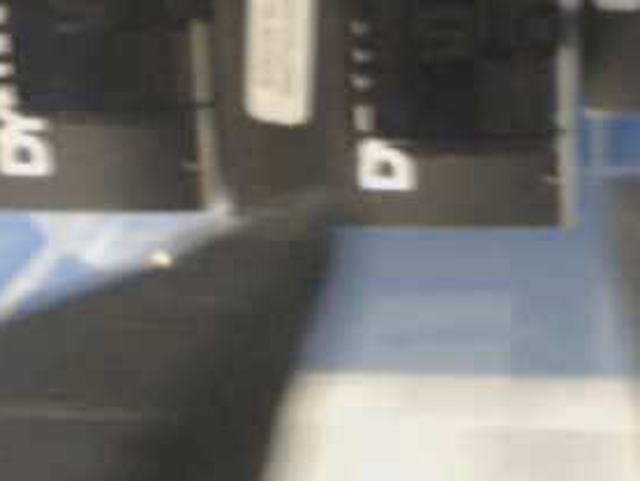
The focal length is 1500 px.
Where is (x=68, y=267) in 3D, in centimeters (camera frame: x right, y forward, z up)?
(-4.8, 29.0, -0.5)

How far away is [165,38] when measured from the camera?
20.5cm

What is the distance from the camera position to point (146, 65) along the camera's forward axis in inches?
8.14

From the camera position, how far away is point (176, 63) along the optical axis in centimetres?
20.6

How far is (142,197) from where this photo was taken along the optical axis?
0.704ft

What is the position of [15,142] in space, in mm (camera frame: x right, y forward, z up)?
(-43, 214, 14)

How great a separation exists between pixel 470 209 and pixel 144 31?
51 mm

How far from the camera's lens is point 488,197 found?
0.206m

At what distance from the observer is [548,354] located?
0.295 meters

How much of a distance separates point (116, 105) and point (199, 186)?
0.016 m

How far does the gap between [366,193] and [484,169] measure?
0.66 inches

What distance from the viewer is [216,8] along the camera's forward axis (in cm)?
20.3

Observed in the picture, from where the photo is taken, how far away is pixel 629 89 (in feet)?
0.836

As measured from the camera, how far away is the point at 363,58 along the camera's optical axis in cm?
20.1

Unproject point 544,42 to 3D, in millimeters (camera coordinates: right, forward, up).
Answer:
(30, 197, 26)

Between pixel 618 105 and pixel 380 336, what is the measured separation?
3.09 inches
